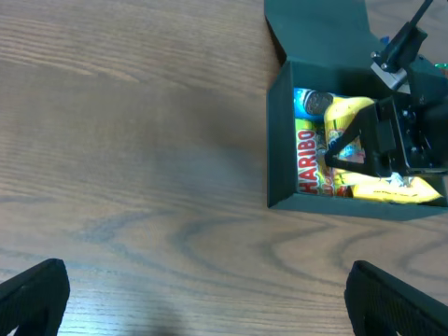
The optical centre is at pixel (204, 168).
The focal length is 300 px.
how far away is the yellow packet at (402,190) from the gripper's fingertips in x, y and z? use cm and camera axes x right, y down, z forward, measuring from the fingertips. [24.1, -0.6, 26.9]
